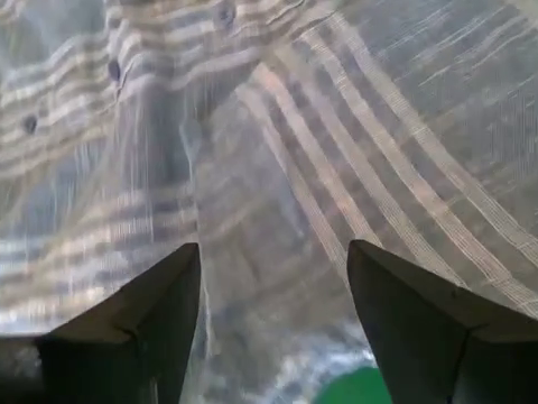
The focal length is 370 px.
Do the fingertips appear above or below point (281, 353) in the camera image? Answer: Above.
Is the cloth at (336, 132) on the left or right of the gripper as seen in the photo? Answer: Right.
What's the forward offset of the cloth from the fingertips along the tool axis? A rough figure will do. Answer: Around 9 cm.
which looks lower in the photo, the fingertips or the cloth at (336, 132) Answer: The fingertips.
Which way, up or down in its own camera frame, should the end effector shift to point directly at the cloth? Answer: Up.
